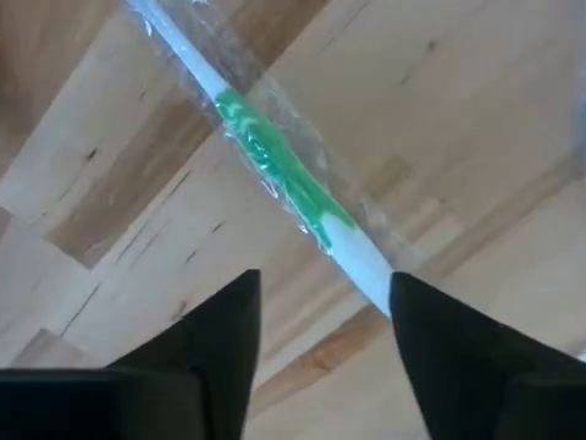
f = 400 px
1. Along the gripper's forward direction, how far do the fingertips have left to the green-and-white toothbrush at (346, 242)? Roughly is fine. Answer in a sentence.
Depth-wise, along the approach, the green-and-white toothbrush at (346, 242) lies in front of the fingers by 3 centimeters.
